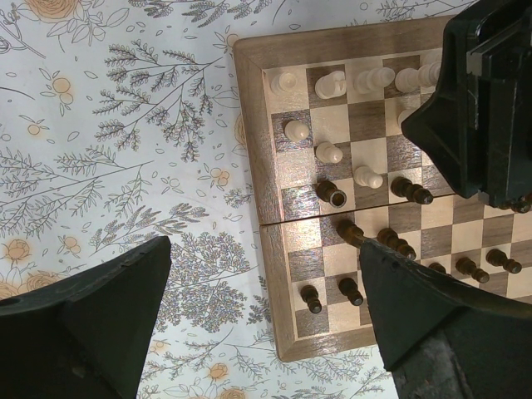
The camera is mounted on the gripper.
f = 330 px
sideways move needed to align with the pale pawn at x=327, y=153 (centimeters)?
right 4.7

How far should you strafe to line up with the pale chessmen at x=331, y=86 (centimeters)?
right 4.5

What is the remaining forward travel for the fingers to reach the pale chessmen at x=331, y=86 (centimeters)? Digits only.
12.2

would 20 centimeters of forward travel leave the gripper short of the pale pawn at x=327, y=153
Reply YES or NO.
NO.

